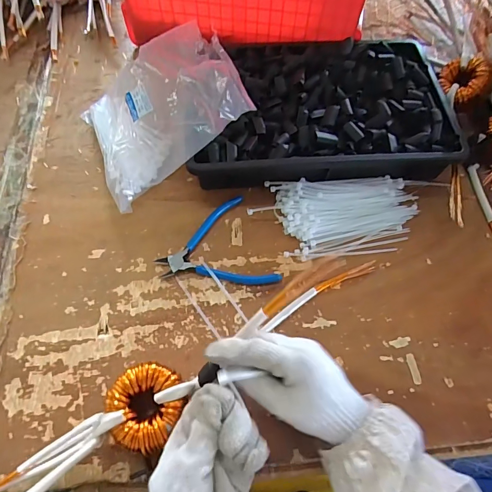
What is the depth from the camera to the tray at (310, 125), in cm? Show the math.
Opposite edges: (186, 162), (467, 148)
Physical size across the view ≈ 41.4 cm
Size in the image = √((467 - 186)² + (162 - 148)²) = 281 px
Focal length ≈ 370 px
Distance = focal length × physical size / size in the image = 370 × 41.4 / 281 = 54.5 cm
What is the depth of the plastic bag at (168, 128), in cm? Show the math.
Opposite edges: (105, 177), (236, 69)
Physical size across the view ≈ 22.9 cm
Size in the image = √((236 - 105)² + (177 - 69)²) = 170 px
Distance = focal length × physical size / size in the image = 370 × 22.9 / 170 = 49.8 cm
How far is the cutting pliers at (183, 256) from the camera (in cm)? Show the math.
Opposite edges: (163, 276), (282, 276)
Physical size across the view ≈ 14.8 cm
Size in the image = 282 - 163 = 119 px
Distance = focal length × physical size / size in the image = 370 × 14.8 / 119 = 46.0 cm
